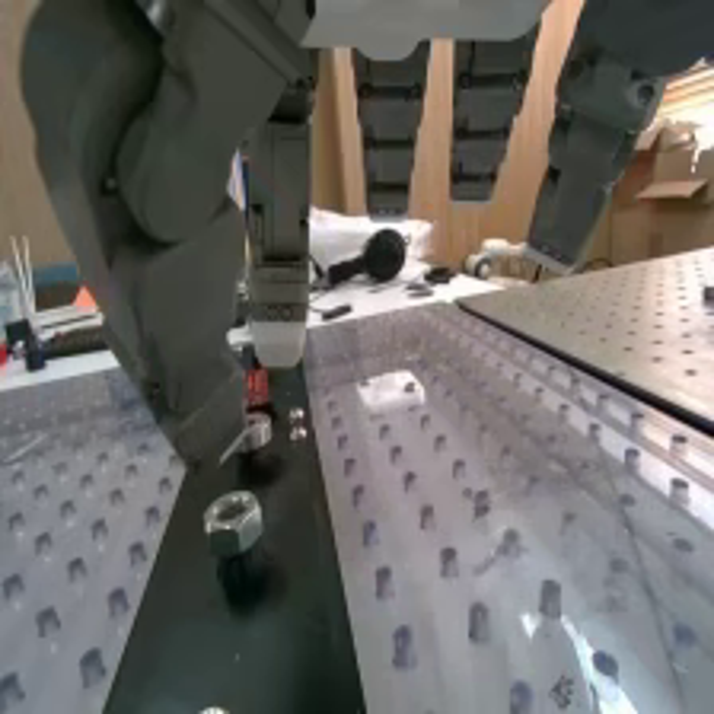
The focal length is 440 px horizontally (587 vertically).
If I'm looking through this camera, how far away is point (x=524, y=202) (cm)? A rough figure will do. Approximately 294 centimetres
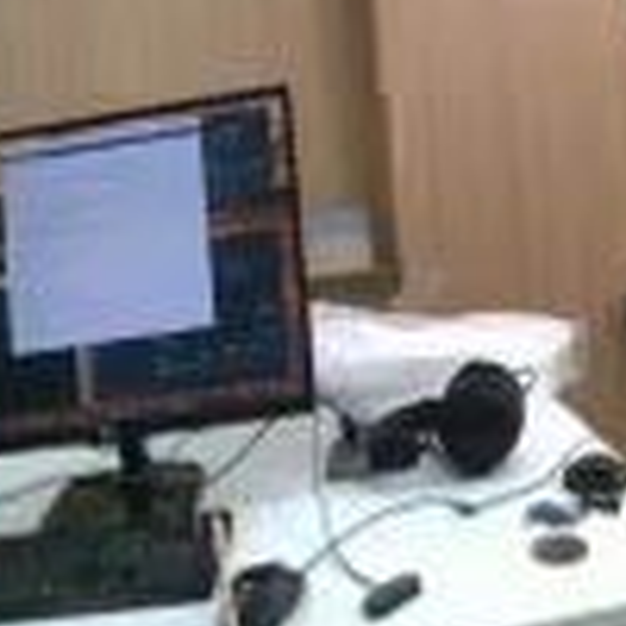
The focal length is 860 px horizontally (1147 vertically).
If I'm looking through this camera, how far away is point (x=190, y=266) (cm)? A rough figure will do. Approximately 112 centimetres
